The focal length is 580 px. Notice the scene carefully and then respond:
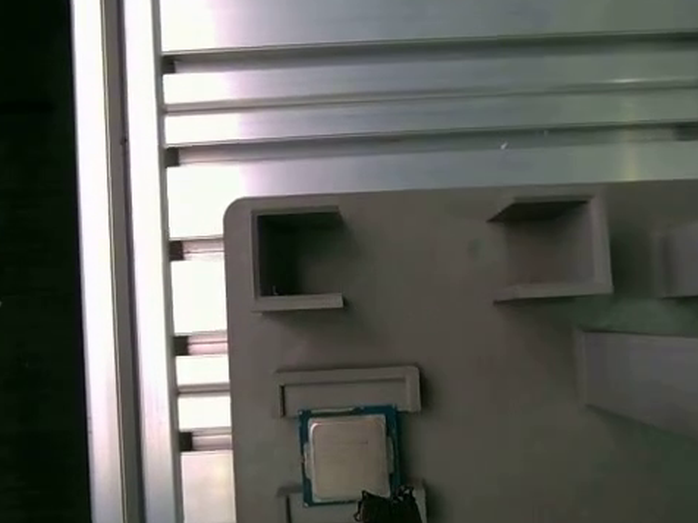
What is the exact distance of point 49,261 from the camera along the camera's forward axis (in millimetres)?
1091

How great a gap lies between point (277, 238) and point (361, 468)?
95 millimetres

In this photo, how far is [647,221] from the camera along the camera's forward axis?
0.791 feet

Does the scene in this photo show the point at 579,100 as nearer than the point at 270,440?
No

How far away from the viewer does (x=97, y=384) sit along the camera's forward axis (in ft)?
0.786

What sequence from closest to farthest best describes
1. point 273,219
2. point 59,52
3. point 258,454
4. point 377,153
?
1. point 273,219
2. point 258,454
3. point 377,153
4. point 59,52

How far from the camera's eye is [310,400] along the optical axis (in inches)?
8.81

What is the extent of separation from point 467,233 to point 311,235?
0.064 metres

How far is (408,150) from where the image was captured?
0.251m

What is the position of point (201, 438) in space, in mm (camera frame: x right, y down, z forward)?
(-62, 74, 240)

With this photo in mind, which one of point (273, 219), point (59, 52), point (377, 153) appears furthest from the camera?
point (59, 52)

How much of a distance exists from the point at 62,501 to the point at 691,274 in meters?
1.151

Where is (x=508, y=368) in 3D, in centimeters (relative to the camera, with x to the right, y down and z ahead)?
(6.5, 4.4, 23.5)

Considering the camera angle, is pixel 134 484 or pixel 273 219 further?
pixel 134 484

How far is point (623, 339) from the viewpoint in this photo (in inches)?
7.80

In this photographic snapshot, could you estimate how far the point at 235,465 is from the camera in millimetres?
231

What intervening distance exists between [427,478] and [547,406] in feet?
0.188

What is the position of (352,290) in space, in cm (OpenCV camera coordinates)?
(0.2, 1.2, 23.7)

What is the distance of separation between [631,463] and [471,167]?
140 mm

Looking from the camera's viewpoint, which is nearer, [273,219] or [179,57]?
[273,219]

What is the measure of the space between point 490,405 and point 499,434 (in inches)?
0.49

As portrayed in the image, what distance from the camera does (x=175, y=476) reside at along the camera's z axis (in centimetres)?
23.7

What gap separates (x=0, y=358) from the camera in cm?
107.7
